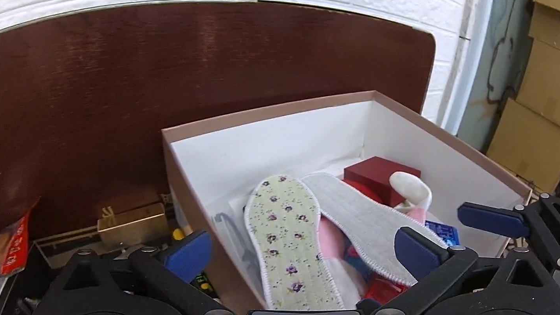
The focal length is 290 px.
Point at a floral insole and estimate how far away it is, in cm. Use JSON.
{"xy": [282, 212], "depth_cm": 29.2}
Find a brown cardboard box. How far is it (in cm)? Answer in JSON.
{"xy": [528, 145], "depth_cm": 93.7}
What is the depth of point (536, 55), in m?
0.814
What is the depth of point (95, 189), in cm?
25.0
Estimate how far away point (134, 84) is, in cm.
23.2
